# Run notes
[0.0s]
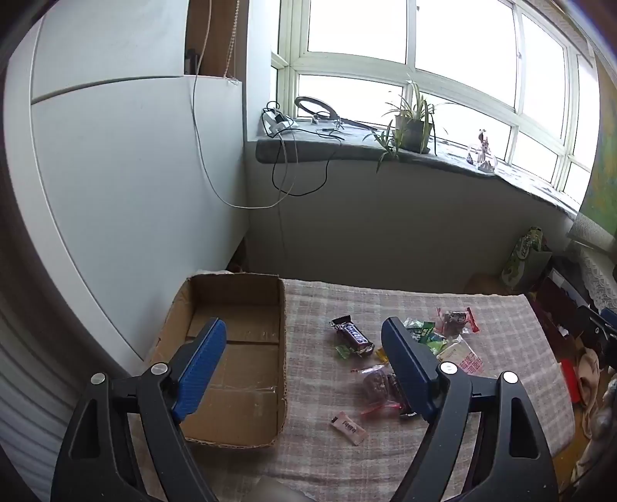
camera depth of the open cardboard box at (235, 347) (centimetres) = 33
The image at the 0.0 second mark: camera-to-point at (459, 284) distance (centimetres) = 89
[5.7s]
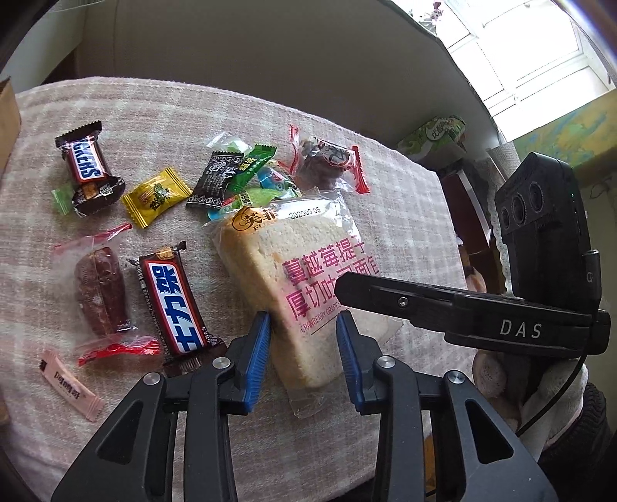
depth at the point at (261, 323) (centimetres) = 10
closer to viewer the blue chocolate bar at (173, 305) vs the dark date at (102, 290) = dark date
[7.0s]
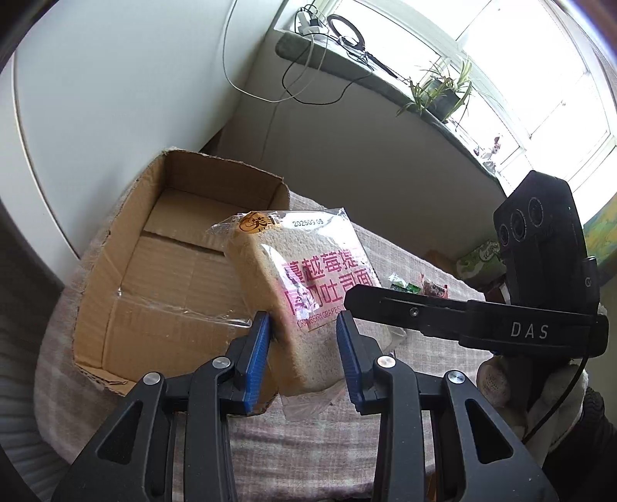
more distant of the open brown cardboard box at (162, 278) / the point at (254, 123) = point at (254, 123)
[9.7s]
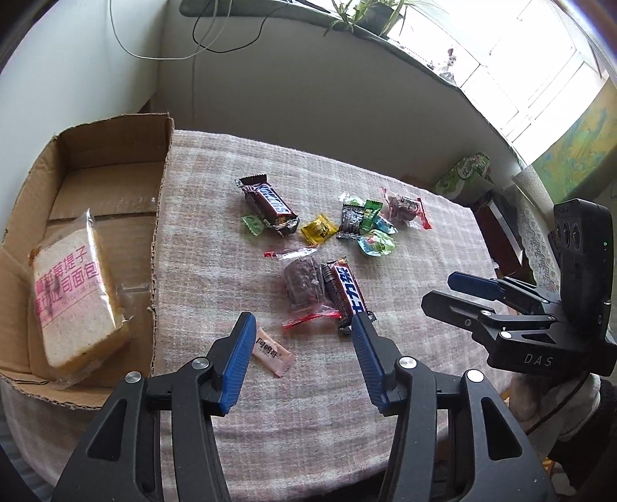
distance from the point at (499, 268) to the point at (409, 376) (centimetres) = 114
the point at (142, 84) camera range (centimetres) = 37
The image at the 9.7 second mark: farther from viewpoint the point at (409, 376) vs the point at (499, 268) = point at (499, 268)
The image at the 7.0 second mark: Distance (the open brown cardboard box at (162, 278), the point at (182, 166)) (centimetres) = 14
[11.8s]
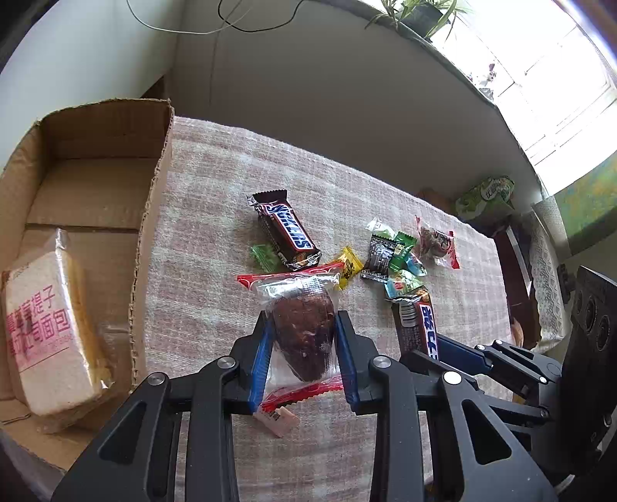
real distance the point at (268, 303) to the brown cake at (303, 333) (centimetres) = 2
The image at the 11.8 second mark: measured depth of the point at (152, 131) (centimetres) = 15
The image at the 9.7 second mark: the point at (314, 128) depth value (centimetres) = 67
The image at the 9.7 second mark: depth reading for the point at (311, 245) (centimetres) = 25
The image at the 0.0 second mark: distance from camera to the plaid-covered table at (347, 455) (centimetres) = 21
